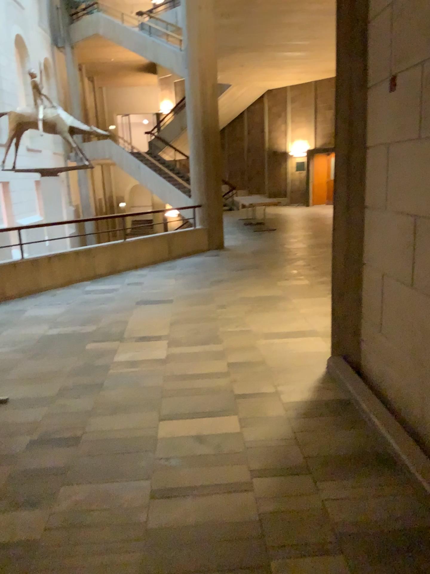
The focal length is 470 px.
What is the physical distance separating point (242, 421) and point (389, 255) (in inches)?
53.6

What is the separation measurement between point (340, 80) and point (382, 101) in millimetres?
503

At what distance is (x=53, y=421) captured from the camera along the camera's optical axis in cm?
301

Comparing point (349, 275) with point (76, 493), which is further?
point (349, 275)

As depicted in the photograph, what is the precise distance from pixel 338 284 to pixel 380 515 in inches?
72.6

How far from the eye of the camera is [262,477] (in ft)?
7.81

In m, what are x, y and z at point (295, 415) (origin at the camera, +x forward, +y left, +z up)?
(2.97, -0.50, -0.81)

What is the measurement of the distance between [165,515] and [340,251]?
2231 mm

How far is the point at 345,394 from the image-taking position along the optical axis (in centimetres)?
318

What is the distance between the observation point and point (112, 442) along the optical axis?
276 centimetres

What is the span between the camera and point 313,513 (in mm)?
2115

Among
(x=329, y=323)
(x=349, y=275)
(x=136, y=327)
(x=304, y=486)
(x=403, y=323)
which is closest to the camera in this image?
(x=304, y=486)

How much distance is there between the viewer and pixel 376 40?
115 inches

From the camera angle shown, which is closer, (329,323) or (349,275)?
(349,275)

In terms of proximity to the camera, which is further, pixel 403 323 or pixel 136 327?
pixel 136 327

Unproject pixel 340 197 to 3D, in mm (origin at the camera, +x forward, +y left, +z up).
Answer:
(3443, -903, 638)

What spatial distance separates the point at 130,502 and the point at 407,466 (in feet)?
4.52

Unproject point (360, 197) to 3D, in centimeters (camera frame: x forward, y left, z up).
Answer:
(330, -101, 61)

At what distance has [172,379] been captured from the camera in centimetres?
357

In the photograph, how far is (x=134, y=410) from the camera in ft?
10.2

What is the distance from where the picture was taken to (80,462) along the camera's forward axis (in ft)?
8.46

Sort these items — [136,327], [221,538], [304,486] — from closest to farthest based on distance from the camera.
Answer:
[221,538], [304,486], [136,327]

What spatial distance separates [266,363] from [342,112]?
1.94 meters
